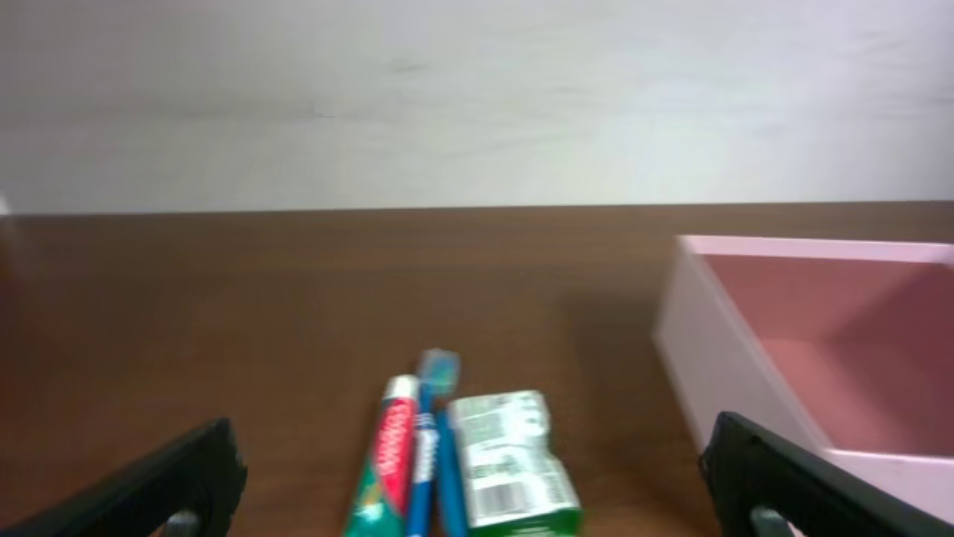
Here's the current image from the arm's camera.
Your fingertips get to the toothpaste tube at (391,457) if you move the hand 1.9 in to the left, 5.6 in down and 5.0 in forward.
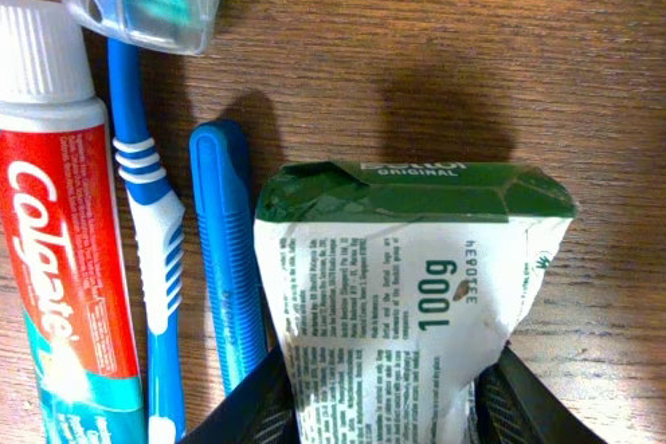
Your fingertips get to the blue toothbrush at (145,203) if you move the hand 2.2 in to the left, 1.1 in up and 0.7 in forward.
